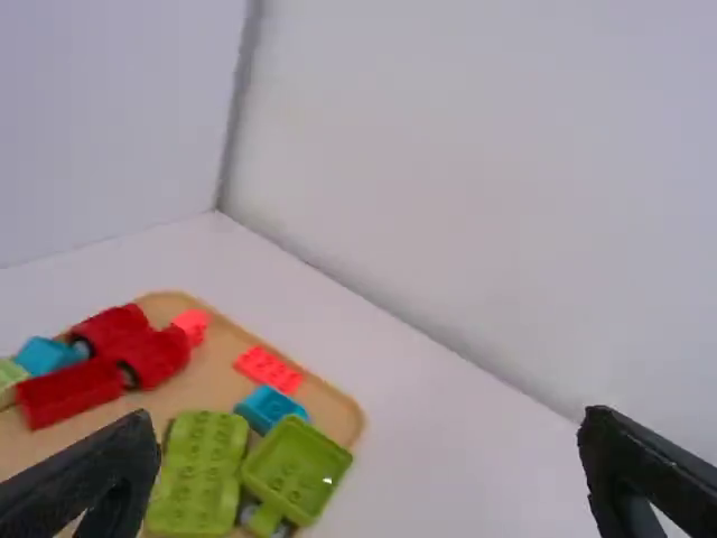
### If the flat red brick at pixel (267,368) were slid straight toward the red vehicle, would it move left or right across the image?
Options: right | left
left

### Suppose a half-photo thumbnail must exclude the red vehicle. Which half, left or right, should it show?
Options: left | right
right

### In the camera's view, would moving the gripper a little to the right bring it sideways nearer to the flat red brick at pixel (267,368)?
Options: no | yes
no

